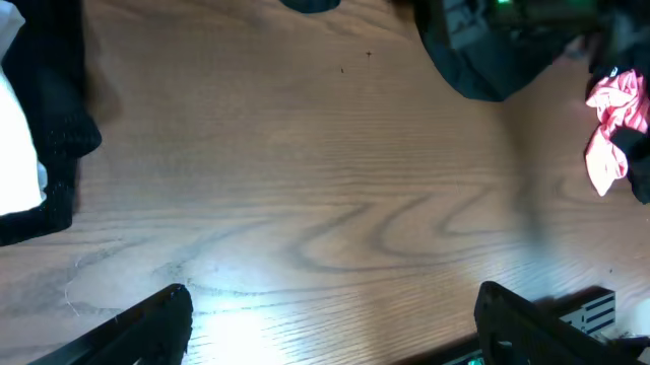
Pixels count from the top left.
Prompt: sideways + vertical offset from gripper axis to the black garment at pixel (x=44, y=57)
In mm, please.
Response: Left: 167 millimeters and up: 54 millimeters.

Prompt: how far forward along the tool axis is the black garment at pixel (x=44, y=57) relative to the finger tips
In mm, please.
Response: Roughly 134 millimeters.

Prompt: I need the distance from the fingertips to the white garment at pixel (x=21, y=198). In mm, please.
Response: Roughly 192 millimeters.

